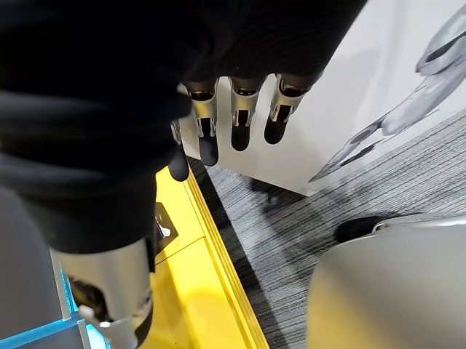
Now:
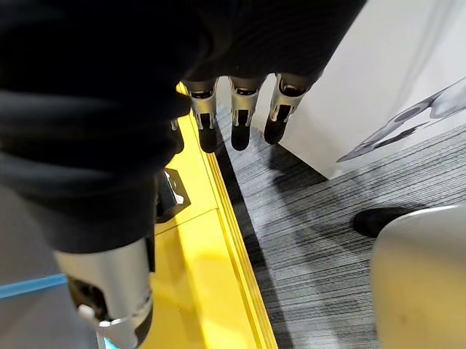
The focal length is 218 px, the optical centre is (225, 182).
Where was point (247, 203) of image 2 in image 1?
[234, 227]
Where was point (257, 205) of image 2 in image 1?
[244, 227]
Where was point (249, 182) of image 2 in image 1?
[234, 205]
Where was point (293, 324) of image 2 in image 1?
[295, 346]
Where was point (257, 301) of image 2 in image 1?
[254, 327]
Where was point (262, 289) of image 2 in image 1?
[259, 313]
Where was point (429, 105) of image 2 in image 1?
[379, 127]
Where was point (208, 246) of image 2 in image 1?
[199, 276]
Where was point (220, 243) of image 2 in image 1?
[211, 271]
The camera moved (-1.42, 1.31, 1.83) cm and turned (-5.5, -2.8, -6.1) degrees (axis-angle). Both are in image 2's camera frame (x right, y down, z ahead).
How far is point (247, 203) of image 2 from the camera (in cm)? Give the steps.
Same point in image 1: (234, 227)
Lens distortion: small
Corrected for the turn = (234, 227) rotated by (5.5, 2.8, 6.1) degrees = (241, 207)
Parallax in x = 241 - 247 = -6 px, too small to triangulate
Depth ≈ 65.4 cm
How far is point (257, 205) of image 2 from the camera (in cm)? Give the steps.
Same point in image 1: (244, 227)
Lens distortion: small
Corrected for the turn = (244, 227) rotated by (5.5, 2.8, 6.1) degrees = (251, 208)
Parallax in x = 251 - 257 = -6 px, too small to triangulate
Depth ≈ 63.5 cm
